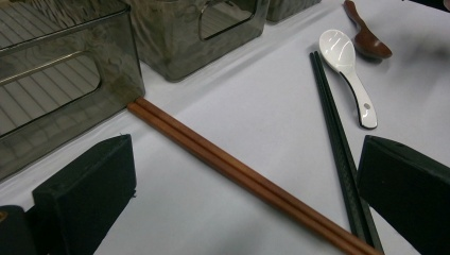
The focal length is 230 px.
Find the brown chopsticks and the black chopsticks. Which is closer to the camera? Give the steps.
Brown chopsticks: pixel (239, 172), depth: about 16.1 cm
Black chopsticks: pixel (340, 143), depth: about 18.9 cm
Comparison: 16.1 < 18.9
Closer to the camera: brown chopsticks
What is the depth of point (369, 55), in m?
0.270
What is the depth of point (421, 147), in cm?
20.1
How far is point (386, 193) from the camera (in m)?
0.074
